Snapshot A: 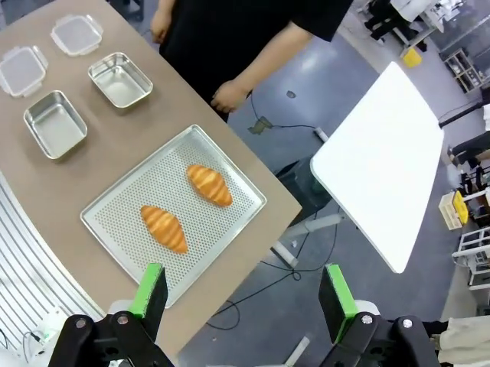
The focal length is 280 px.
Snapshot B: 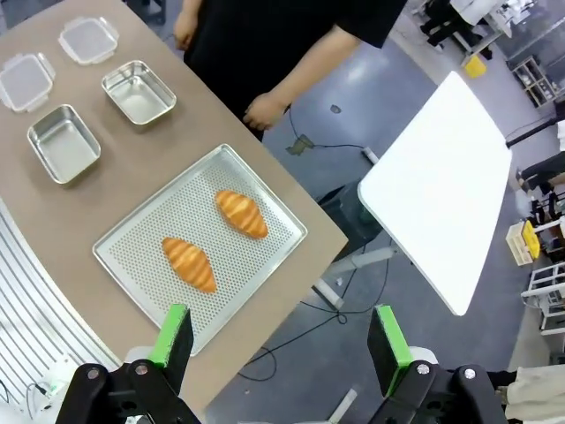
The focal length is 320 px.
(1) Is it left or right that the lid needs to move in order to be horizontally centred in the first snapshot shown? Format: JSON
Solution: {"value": "right"}
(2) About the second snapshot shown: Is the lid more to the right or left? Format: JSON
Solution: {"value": "left"}
